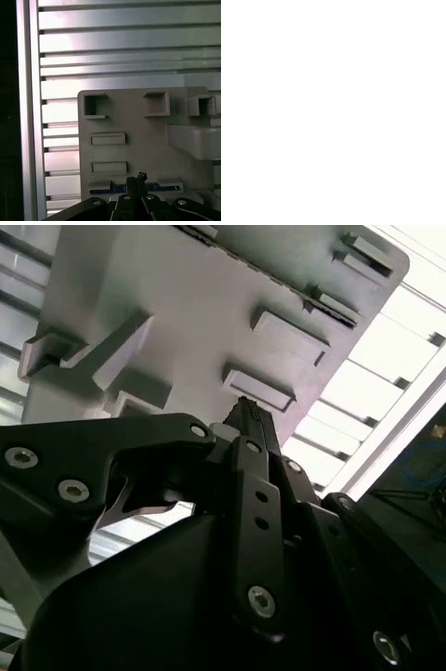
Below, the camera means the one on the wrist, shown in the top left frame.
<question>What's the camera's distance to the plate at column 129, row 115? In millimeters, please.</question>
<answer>Looks like 295 mm.</answer>
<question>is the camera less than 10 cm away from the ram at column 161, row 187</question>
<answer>No.</answer>
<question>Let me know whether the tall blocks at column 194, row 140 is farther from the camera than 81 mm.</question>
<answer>Yes.</answer>
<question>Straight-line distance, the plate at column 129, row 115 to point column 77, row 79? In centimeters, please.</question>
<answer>Straight line: 10.5 cm.</answer>
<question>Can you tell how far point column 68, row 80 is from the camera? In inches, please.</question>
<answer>Estimated at 12.3 in.</answer>
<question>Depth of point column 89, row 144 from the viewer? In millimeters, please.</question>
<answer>Roughly 295 mm.</answer>
